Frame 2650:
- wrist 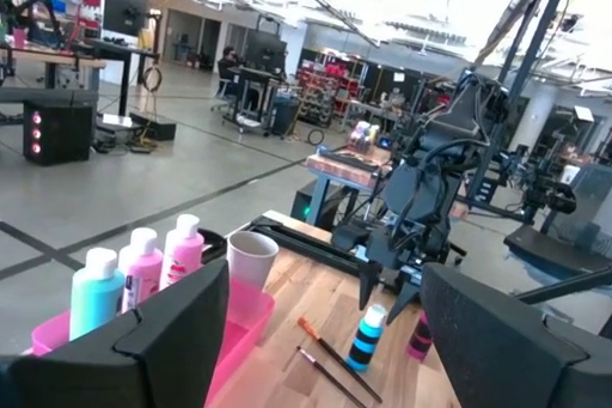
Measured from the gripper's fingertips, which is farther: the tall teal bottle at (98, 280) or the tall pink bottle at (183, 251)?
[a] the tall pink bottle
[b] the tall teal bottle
[a] the tall pink bottle

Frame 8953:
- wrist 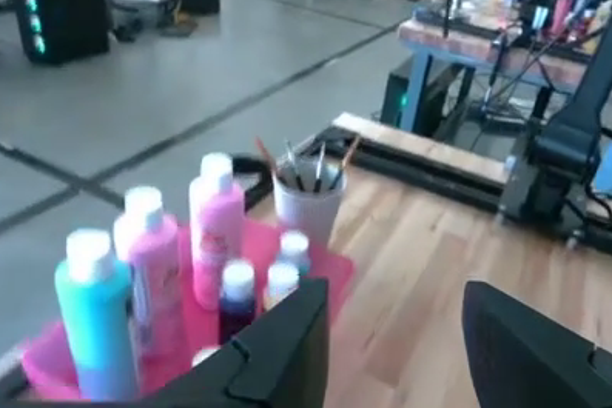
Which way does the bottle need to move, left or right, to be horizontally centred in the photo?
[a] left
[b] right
[b] right

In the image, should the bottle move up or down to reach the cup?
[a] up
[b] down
[a] up

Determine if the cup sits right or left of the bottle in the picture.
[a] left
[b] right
[b] right

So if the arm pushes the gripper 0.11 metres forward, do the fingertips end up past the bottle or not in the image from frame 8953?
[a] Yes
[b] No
[b] No

